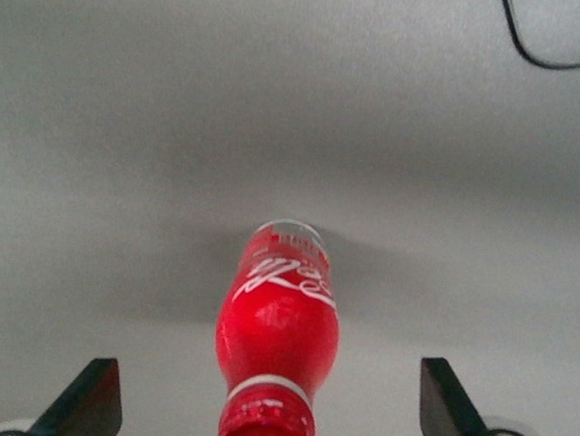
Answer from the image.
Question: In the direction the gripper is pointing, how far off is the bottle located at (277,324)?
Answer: It's 32 millimeters.

